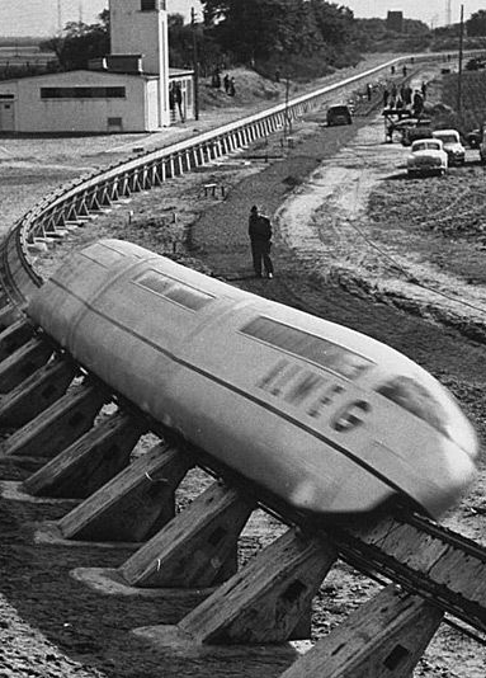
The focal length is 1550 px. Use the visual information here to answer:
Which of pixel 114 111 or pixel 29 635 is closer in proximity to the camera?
pixel 29 635

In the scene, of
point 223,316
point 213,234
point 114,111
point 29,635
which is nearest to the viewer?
point 29,635

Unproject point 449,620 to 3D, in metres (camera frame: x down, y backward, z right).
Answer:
(2.46, -13.60, 1.81)

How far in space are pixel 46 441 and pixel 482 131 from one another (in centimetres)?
4974

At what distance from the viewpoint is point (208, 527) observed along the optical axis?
16.0 m

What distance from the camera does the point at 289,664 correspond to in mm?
13842

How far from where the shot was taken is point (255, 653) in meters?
13.9

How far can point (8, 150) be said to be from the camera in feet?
240

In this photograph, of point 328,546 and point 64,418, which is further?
point 64,418

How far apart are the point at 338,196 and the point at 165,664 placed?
39045 mm

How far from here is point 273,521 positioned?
61.9 ft

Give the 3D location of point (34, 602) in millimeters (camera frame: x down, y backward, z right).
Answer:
(2607, -15344, -2060)

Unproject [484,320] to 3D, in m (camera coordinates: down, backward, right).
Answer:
(-0.35, -29.14, 4.53)

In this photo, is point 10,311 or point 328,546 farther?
point 10,311

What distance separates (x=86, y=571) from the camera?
54.6 feet

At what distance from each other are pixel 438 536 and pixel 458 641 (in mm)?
2013

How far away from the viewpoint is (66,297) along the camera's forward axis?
78.6ft

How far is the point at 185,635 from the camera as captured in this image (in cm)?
1446

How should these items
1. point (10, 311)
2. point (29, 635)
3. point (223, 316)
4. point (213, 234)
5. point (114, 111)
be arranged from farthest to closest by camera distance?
point (114, 111)
point (213, 234)
point (10, 311)
point (223, 316)
point (29, 635)

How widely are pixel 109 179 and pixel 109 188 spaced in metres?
0.53

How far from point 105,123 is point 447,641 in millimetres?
67051

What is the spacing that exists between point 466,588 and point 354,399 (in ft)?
10.0

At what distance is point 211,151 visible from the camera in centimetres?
6834
